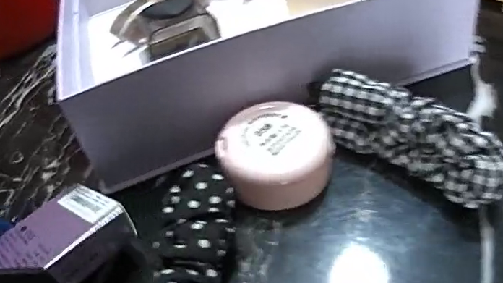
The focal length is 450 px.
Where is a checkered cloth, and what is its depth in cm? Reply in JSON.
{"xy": [431, 140], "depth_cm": 17.5}
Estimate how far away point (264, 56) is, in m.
0.19
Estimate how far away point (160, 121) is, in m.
0.20
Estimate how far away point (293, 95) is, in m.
0.21
